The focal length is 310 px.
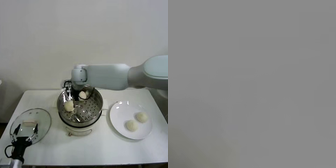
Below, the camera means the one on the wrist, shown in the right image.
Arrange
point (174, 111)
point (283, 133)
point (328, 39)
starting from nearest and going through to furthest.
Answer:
1. point (328, 39)
2. point (283, 133)
3. point (174, 111)

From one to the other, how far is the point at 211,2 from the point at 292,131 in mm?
321

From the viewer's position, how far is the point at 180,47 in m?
0.720

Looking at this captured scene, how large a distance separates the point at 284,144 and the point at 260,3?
30.4 cm

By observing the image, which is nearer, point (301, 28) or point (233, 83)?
point (301, 28)

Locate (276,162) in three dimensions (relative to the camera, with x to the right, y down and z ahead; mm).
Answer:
(57, 179, 694)

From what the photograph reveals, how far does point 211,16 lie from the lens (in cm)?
69.5

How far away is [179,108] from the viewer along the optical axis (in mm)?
738

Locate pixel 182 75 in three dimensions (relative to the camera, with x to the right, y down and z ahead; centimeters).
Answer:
(-14.9, -1.8, 72.7)

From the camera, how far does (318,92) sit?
25.77 inches

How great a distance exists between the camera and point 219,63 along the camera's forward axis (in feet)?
2.306

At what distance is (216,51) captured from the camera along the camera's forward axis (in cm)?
70.1

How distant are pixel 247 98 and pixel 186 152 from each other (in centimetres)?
20.0

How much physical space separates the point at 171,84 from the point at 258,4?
0.863 feet

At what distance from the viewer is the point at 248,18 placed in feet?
2.217

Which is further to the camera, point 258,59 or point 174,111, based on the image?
point 174,111

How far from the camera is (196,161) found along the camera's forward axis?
0.744 metres

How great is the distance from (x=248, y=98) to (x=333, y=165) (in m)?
0.241

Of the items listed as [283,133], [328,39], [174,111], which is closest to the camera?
[328,39]

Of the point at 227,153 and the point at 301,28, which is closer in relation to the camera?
the point at 301,28

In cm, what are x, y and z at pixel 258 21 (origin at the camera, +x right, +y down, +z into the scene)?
(1.6, -12.9, 67.2)

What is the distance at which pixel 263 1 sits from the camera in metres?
0.664

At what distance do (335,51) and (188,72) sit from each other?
325 millimetres
